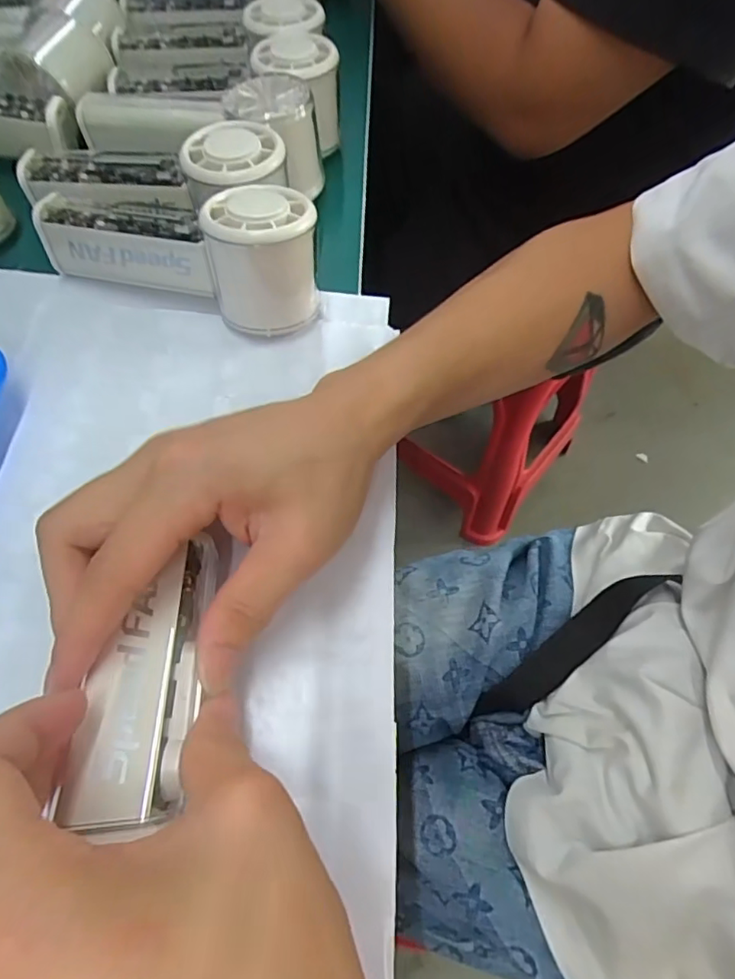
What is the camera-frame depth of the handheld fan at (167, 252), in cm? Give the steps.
Edges: (35, 229), (317, 221)
Real span across the view ≈ 15.2 cm
Apparent span = √((317 - 35)² + (229 - 221)²) = 282 px
Focal length ≈ 550 px
Distance = focal length · real span / apparent span = 550 · 15.2 / 282 = 29.6 cm
